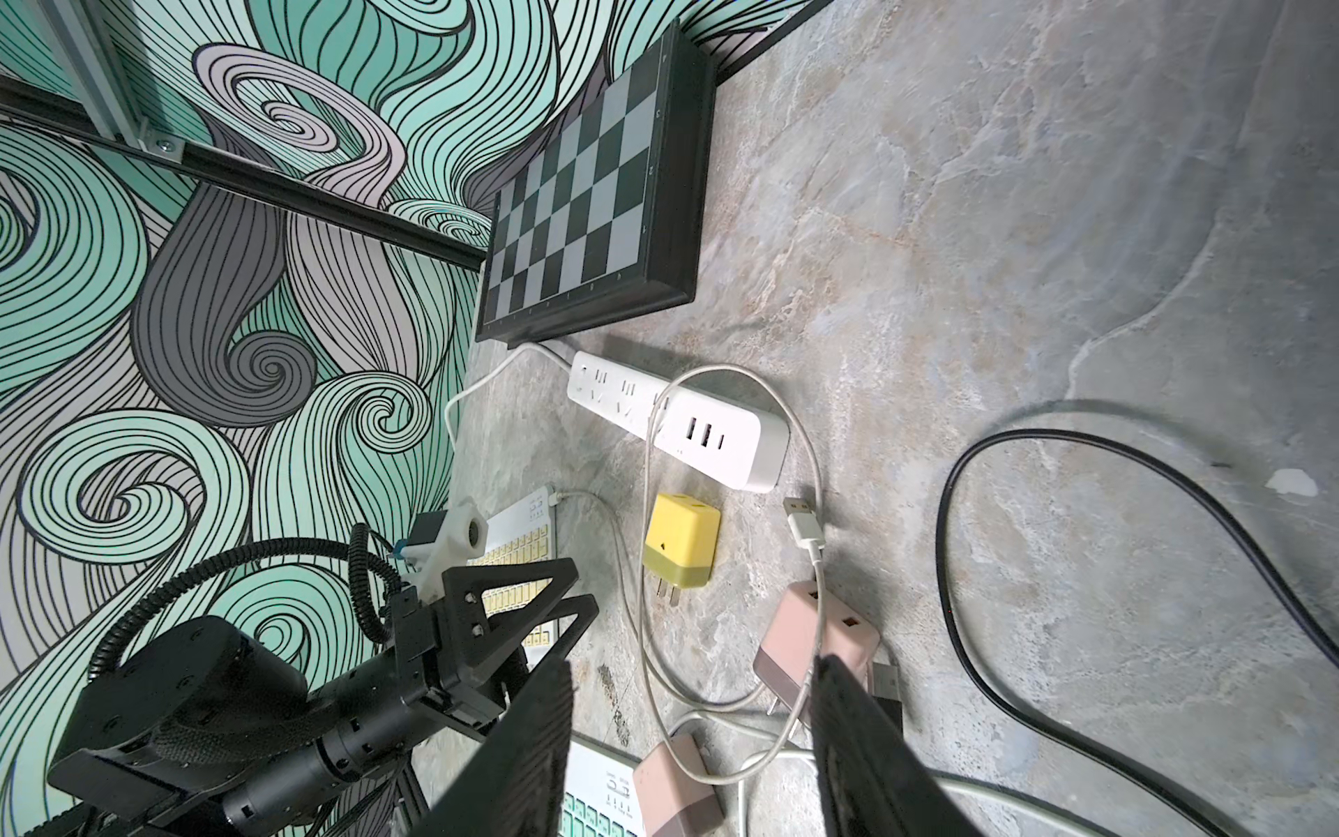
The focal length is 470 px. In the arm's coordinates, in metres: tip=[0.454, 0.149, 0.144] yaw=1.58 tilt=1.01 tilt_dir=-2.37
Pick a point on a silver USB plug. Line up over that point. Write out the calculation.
Silver USB plug: at (803, 518)
Where the gripper would land: (946, 604)
Error right in the picture ~ -0.050 m
Error up in the picture ~ 0.031 m
Picture right, in the arm's axes = (cos(yaw), sin(yaw)) = (cos(1.58), sin(1.58)) = (-0.009, 1.000)
Picture up, in the arm's axes = (-sin(yaw), cos(yaw)) = (-1.000, -0.009)
Move = error right * picture right + error up * picture up = -0.050 * (-0.009, 1.000) + 0.031 * (-1.000, -0.009) = (-0.031, -0.050) m
Target = tip + move = (0.454, 0.149) + (-0.031, -0.050) = (0.423, 0.099) m
Length of the move = sqrt((-0.031)**2 + (-0.050)**2) = 0.059 m
Lined up before the move (within 0.02 m)? 0.059 >= 0.02, so no
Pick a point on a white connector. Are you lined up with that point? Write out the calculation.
White connector: at (555, 497)
Where the gripper would land: (946, 604)
Error right in the picture ~ -0.341 m
Error up in the picture ~ 0.047 m
Picture right, in the arm's axes = (cos(yaw), sin(yaw)) = (cos(1.58), sin(1.58)) = (-0.009, 1.000)
Picture up, in the arm's axes = (-sin(yaw), cos(yaw)) = (-1.000, -0.009)
Move = error right * picture right + error up * picture up = -0.341 * (-0.009, 1.000) + 0.047 * (-1.000, -0.009) = (-0.044, -0.341) m
Target = tip + move = (0.454, 0.149) + (-0.044, -0.341) = (0.410, -0.192) m
Length of the move = sqrt((-0.044)**2 + (-0.341)**2) = 0.344 m
Lined up (within 0.02 m)? 0.344 >= 0.02, so no
